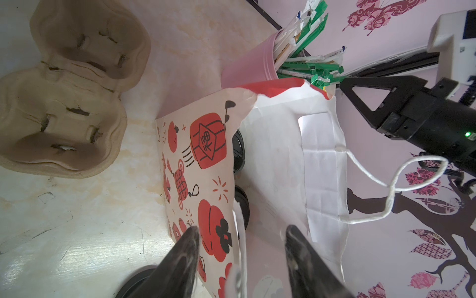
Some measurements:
With depth held fixed, what translation aligns the gripper with the beige pulp carrier seen at 64,103?
Answer: left by 219 mm; up by 35 mm
From where this photo was taken, how far away is the beige pulp carrier seen at 64,103?
Answer: 208 mm
